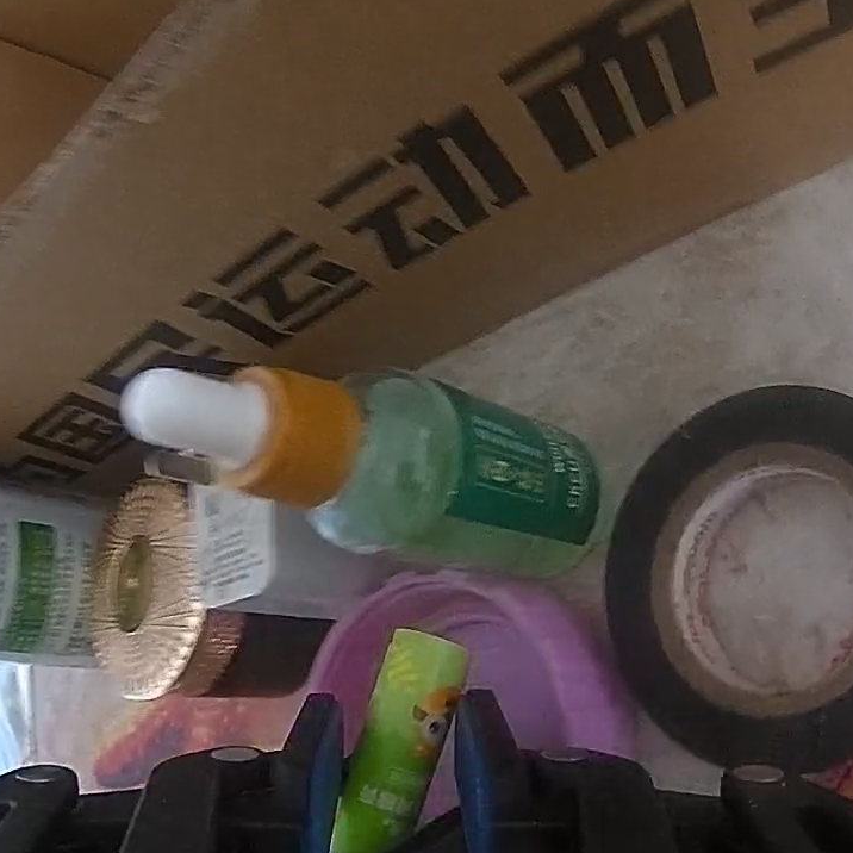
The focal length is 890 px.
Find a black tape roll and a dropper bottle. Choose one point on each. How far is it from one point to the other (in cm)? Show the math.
Black tape roll: pixel (786, 429), depth ≈ 13.1 cm
Dropper bottle: pixel (409, 467), depth ≈ 13.2 cm
Offset across the image ≈ 6.0 cm
Depth offset = 13.2 − 13.1 = 0.1 cm
Total distance = √(offset across the image² + depth offset²) = √(6.0² + 0.1²) = 6.0 cm
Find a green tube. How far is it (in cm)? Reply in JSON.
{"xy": [422, 671], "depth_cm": 12.7}
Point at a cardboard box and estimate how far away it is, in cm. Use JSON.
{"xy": [369, 20], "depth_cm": 10.0}
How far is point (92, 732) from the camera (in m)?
0.292
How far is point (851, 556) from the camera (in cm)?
13.4
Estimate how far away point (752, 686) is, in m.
0.134
